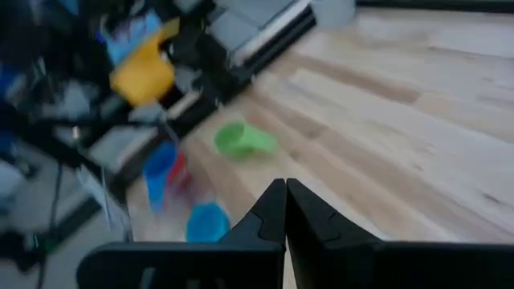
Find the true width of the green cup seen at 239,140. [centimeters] Around 6.4 cm.
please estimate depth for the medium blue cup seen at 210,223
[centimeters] Around 41.3 cm.
